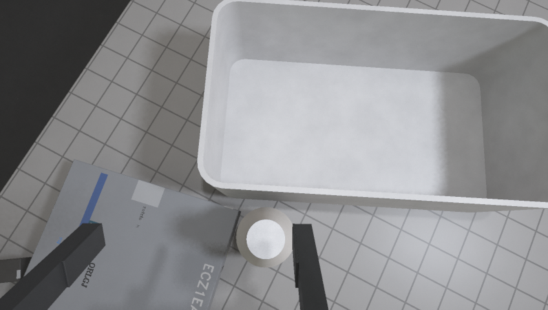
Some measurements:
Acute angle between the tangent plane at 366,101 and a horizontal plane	0 deg
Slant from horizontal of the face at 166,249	0 deg
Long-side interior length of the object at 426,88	32.7 cm
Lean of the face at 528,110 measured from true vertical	0 deg
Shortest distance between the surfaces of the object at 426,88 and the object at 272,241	1.3 cm
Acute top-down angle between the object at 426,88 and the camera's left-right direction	3 deg
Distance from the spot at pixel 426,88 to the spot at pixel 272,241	31.0 cm
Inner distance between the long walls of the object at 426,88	17.6 cm
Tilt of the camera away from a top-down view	11 deg
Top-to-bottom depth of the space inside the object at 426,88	12.0 cm
